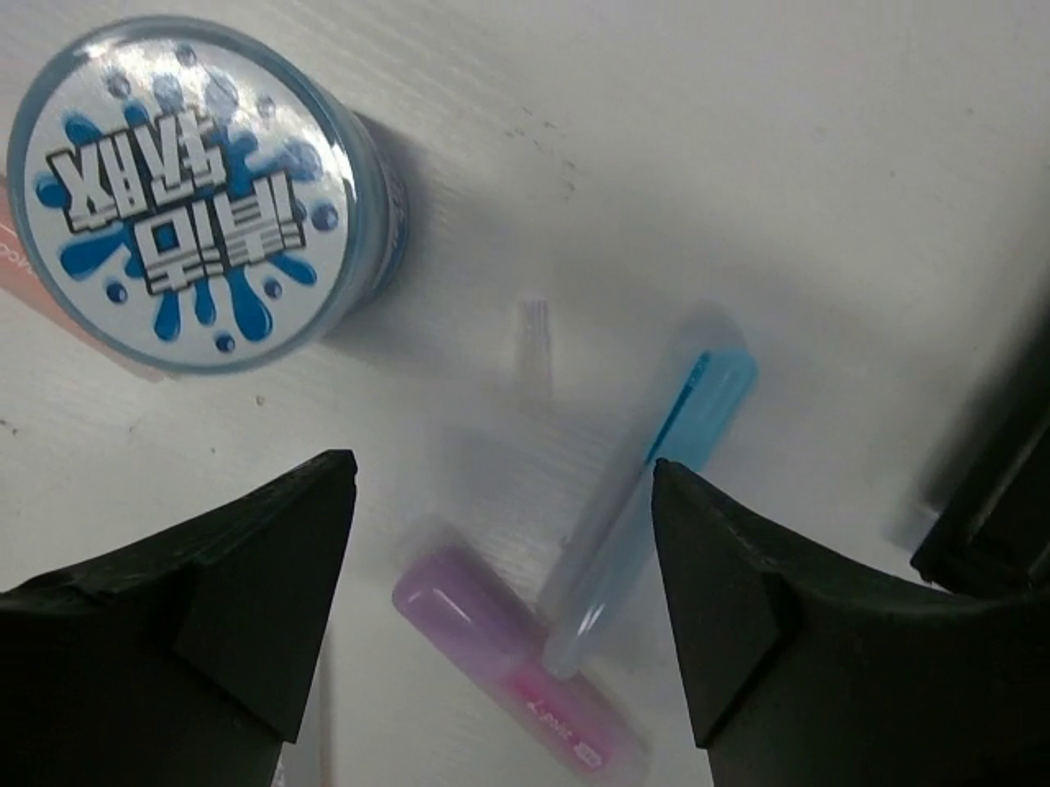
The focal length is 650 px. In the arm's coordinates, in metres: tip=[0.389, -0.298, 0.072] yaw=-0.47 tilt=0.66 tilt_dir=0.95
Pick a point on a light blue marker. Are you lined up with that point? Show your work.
Light blue marker: at (724, 376)
Where the gripper would land if lowered straight down: (487, 411)
Offset right in the picture ≈ 0.068 m
Offset up in the picture ≈ 0.014 m
Picture right, in the arm's axes = (cos(yaw), sin(yaw)) = (cos(-0.47), sin(-0.47)) = (0.892, -0.453)
Picture up, in the arm's axes = (-sin(yaw), cos(yaw)) = (0.453, 0.892)
Move = offset right × picture right + offset up × picture up = 0.068 × (0.892, -0.453) + 0.014 × (0.453, 0.892) = (0.067, -0.018) m
Goal = tip + move = (0.389, -0.298) + (0.067, -0.018) = (0.456, -0.316) m
Distance to move = √(0.067² + (-0.018)²) = 0.069 m
Lined up (within 0.02 m)? 0.069 ≥ 0.02, so no
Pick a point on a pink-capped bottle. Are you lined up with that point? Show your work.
Pink-capped bottle: at (450, 594)
Where the gripper would land if lowered straight down: (487, 411)
Offset right in the picture ≈ -0.013 m
Offset up in the picture ≈ -0.055 m
Picture right, in the arm's axes = (cos(yaw), sin(yaw)) = (cos(-0.47), sin(-0.47)) = (0.892, -0.453)
Picture up, in the arm's axes = (-sin(yaw), cos(yaw)) = (0.453, 0.892)
Move = offset right × picture right + offset up × picture up = -0.013 × (0.892, -0.453) + (-0.055) × (0.453, 0.892) = (-0.037, -0.043) m
Goal = tip + move = (0.389, -0.298) + (-0.037, -0.043) = (0.352, -0.341) m
Distance to move = √((-0.037)² + (-0.043)²) = 0.057 m
Lined up (within 0.02 m)? 0.057 ≥ 0.02, so no
